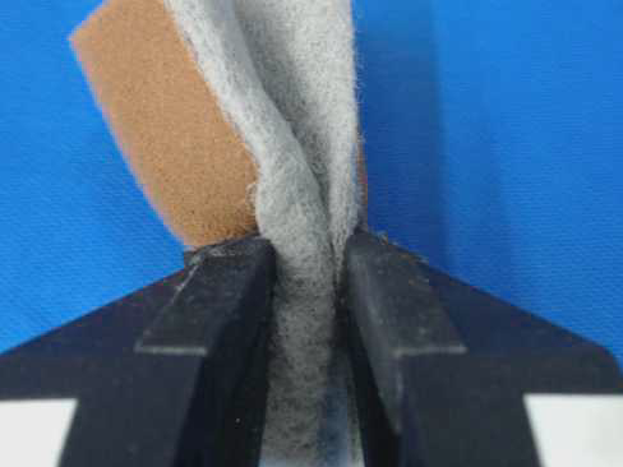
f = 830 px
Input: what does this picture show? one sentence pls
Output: A close-up of dark gripper fingers pinching a grey cloth-like strip in front of an orange-brown piece on a blue surface.
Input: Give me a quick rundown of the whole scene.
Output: Two dark gripper fingers come in from the bottom and pinch a soft, grey, cloth-like strip that runs up to the top edge. Behind it is a flat-looking orange-brown piece, partly hidden by the strip. The background is a blue textured surface.
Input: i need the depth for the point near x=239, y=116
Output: 15.3cm.
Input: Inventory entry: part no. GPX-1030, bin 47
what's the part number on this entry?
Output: The part number is GPX-1030.
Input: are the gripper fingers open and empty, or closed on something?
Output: Closed on something
